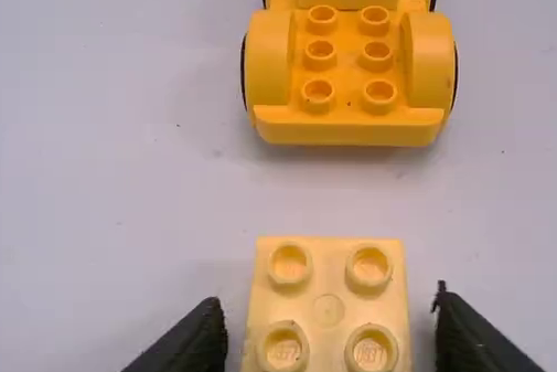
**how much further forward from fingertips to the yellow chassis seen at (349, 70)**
approx. 0.049 m

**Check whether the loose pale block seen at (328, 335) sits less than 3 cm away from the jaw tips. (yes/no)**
yes

